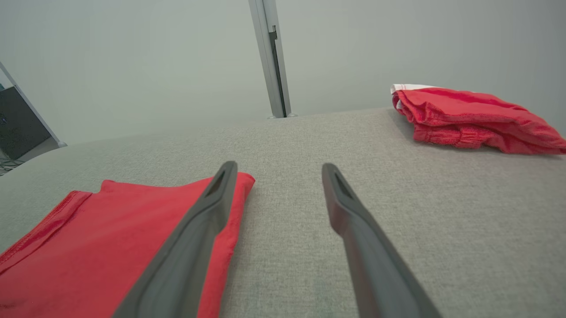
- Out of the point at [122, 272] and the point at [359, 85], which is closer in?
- The point at [122, 272].
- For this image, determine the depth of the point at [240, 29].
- 60.6cm.
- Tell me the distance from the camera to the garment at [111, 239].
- 17.4cm.
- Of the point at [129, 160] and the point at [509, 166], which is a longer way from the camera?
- The point at [129, 160].
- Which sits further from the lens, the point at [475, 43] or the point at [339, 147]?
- The point at [475, 43].
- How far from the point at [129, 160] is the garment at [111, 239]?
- 23.8cm.
